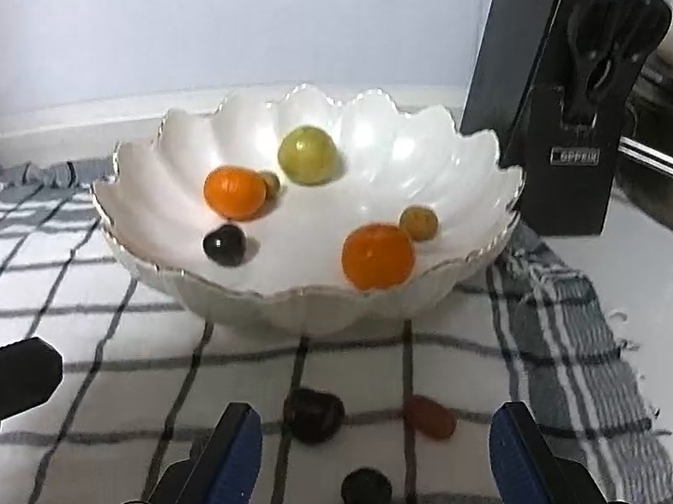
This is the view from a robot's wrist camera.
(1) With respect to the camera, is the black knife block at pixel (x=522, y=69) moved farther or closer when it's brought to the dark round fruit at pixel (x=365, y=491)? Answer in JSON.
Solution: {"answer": "closer"}
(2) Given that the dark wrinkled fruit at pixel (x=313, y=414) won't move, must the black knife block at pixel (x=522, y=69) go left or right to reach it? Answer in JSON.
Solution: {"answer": "left"}
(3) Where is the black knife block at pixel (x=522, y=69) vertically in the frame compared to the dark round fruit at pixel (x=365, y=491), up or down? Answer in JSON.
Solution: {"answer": "up"}
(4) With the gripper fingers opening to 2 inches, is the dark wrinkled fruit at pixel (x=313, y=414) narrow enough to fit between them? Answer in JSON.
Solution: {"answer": true}
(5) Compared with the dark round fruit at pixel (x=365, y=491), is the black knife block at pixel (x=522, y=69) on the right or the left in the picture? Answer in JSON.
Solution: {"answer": "right"}
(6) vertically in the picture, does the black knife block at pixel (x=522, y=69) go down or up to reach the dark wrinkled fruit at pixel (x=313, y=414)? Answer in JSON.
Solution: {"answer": "down"}
